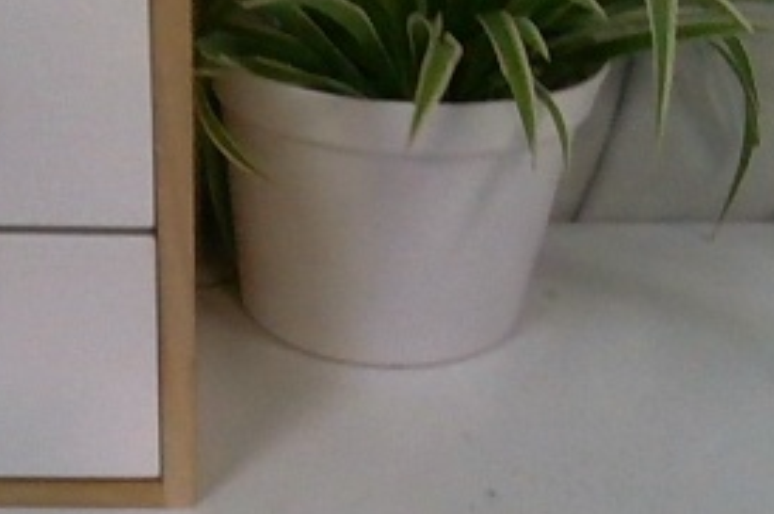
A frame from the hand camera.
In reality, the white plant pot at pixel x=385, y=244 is 14 cm wide.
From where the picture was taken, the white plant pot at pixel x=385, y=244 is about 48 cm away.
